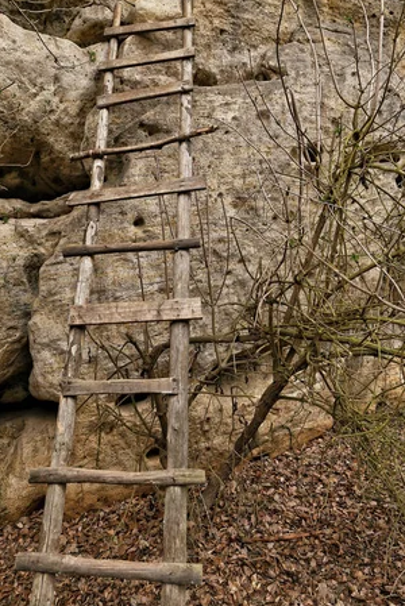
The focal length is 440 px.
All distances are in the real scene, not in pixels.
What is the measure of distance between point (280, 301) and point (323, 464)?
1.67 m

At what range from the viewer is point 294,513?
3177mm

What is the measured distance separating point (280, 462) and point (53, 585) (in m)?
2.02

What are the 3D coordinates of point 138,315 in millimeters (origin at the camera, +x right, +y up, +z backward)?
(-358, -65, -2443)

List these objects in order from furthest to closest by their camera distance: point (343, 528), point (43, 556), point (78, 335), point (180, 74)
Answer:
point (180, 74) > point (343, 528) > point (78, 335) > point (43, 556)

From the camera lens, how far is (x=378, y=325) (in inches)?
91.0

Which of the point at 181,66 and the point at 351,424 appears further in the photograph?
the point at 181,66

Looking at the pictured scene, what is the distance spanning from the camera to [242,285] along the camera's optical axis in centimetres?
344

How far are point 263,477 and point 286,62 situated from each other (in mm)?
3575

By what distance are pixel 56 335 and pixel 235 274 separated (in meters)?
1.46

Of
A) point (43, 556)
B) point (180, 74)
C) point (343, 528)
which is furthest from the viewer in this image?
point (180, 74)

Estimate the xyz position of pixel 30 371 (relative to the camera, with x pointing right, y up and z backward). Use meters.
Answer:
(-1.50, -0.59, -3.81)

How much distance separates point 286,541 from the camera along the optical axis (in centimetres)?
296

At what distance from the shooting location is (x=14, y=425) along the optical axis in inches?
145

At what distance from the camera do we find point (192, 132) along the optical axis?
9.71 feet

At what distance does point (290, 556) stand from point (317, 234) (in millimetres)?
2023

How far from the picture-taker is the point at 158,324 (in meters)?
3.38

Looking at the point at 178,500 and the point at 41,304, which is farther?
the point at 41,304

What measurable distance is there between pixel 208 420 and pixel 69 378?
133cm

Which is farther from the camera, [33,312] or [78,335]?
[33,312]

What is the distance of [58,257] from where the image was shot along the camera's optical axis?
11.5 feet

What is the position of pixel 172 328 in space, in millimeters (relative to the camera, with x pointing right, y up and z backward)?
(-170, -139, -2443)

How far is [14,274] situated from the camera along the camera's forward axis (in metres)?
3.61
